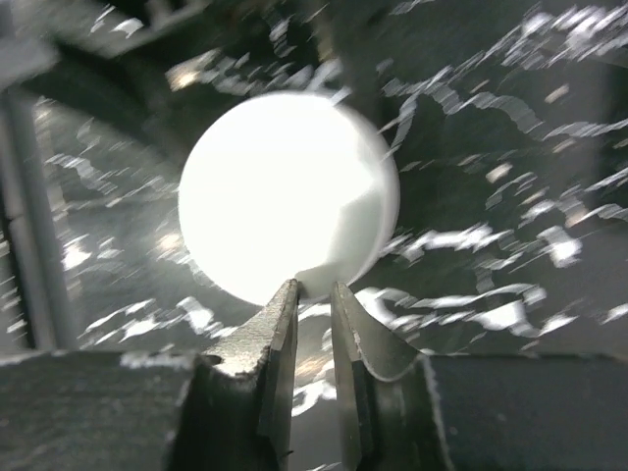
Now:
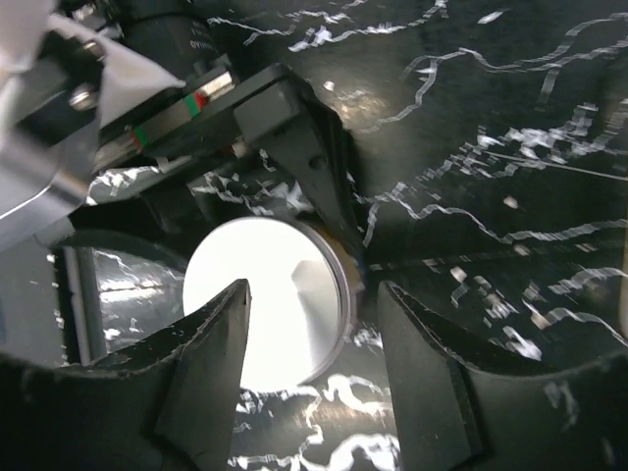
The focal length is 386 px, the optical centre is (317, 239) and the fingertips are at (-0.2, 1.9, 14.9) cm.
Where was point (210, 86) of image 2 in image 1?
out of view
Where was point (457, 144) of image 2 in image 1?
[501, 31]
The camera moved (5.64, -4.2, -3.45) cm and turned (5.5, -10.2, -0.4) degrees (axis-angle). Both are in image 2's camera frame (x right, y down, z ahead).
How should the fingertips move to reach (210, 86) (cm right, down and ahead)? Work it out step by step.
Match in image 1: out of view, so can't triangulate
Depth ≈ 13.4 cm
Right of the camera = (x − centre x) × depth / focal length = (210 − 317) × 13.4 / 386 = -3.7 cm
Down from the camera = (y − centre y) × depth / focal length = (86 − 239) × 13.4 / 386 = -5.3 cm
From the fingertips = (right, down, depth) − fingertips = (-3.7, -5.3, 13.4) − (-0.2, 1.9, 14.9) = (-3.5, -7.2, -1.5) cm
Between the fingers? no
